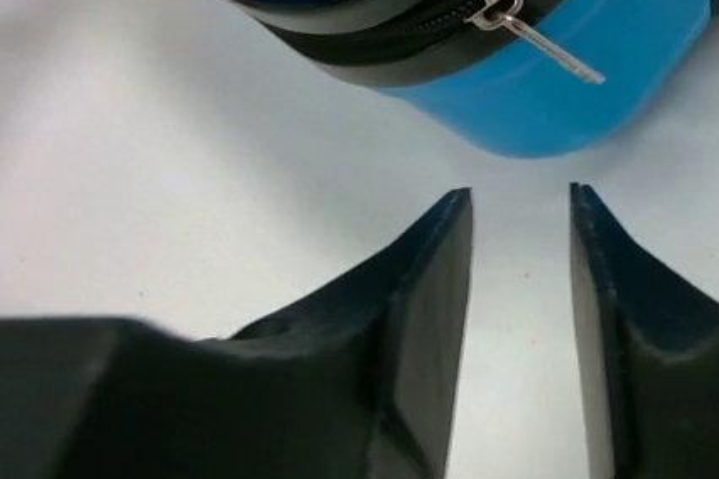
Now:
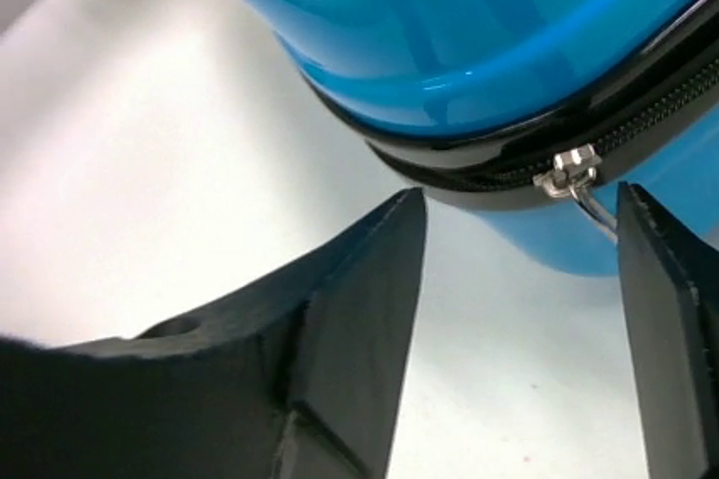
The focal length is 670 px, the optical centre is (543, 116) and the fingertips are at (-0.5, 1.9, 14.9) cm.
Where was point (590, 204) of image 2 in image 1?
[532, 35]
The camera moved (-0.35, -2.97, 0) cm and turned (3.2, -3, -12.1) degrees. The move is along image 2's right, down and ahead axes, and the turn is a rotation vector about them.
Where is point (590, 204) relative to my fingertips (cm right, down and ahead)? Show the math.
Match in image 1: (532, 35)
Lens distortion: small
Corrected for the turn = (532, 35) rotated by (-3.2, 3, 12.1) degrees = (580, 76)
Disparity in y = 76 - 204 = -128 px
Pixels from centre = 76 - 116 = -40 px
Depth = (focal length * move down - pixels from centre * move ahead) / disparity = (670 * (-2.97) - (-40) * 0) / (-128) = (-1989.9 - 0) / (-128) = -1989.9 / (-128) = 15.5 cm
Right of the camera = (x - centre x) * depth / focal length = (590 - 543) * 15.5 / 670 = 1.1 cm
Down from the camera = (y - centre y) * depth / focal length = (204 - 116) * 15.5 / 670 = 2.0 cm
Offset = (right, down, depth) - fingertips = (1.1, 2.0, 15.5) - (-0.5, 1.9, 14.9) = (1.6, 0.1, 0.6) cm
Between the fingers? yes
